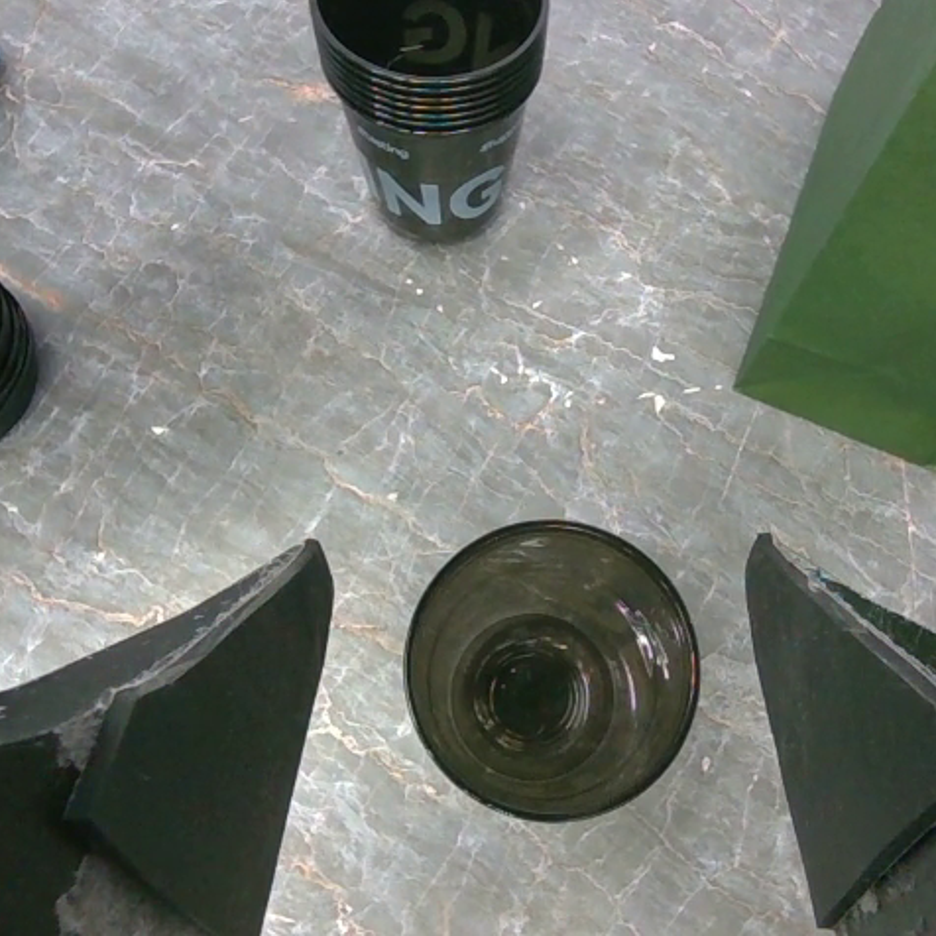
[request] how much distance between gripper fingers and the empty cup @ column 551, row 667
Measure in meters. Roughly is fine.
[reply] 0.20
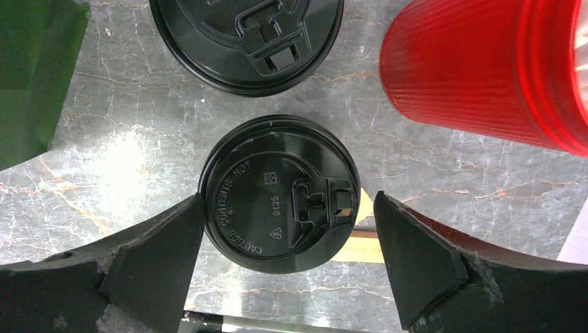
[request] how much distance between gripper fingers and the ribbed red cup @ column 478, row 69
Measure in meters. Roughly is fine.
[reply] 0.11
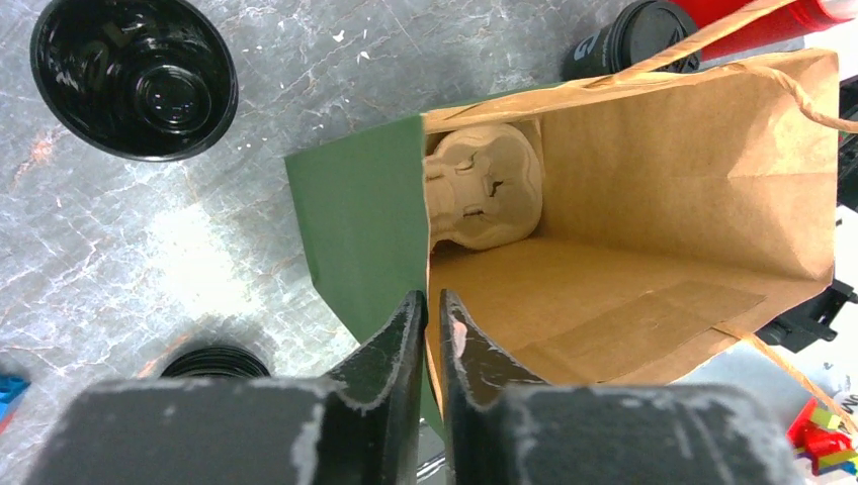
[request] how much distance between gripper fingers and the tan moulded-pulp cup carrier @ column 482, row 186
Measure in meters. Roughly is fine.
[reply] 0.24
